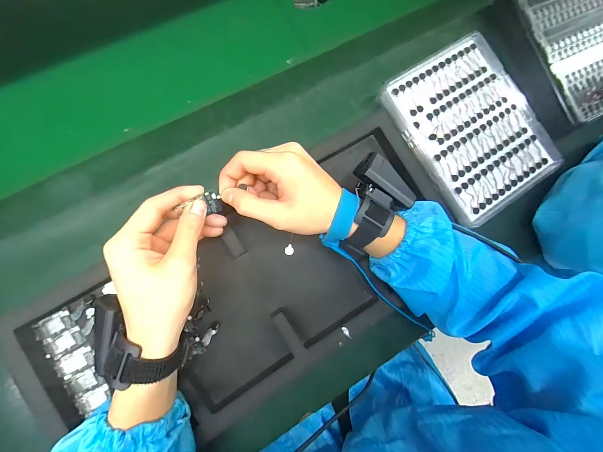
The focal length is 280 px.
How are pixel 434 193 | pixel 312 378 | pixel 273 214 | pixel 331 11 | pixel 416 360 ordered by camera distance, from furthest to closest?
pixel 416 360 > pixel 331 11 > pixel 434 193 > pixel 312 378 > pixel 273 214

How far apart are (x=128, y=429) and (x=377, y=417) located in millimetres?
244

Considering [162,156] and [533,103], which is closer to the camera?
[162,156]

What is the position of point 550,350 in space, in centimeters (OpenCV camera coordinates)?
(20.0, 10.0, 22.4)

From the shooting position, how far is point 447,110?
36.7cm

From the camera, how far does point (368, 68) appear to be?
1.271 feet

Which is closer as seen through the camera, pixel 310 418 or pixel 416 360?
pixel 310 418

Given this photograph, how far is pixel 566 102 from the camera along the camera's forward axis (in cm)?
38.1

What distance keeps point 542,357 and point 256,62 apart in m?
0.441

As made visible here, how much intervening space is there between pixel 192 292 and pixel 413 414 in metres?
0.254

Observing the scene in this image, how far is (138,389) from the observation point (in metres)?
0.223

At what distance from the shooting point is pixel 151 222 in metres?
0.234

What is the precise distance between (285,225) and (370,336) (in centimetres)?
18.5

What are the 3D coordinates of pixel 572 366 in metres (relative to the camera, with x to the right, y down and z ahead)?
(0.202, 0.105, 0.208)

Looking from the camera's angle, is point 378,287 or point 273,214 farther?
point 378,287

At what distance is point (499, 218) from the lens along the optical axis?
0.419 metres

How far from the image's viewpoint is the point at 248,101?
365mm

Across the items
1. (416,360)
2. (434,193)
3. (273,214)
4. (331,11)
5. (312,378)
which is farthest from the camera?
(416,360)

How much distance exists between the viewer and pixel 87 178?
32.7 cm

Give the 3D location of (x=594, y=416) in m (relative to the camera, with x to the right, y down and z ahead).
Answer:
(0.200, 0.130, 0.191)

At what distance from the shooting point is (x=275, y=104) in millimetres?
369

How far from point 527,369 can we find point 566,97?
0.371 meters

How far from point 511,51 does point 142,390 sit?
1.983ft
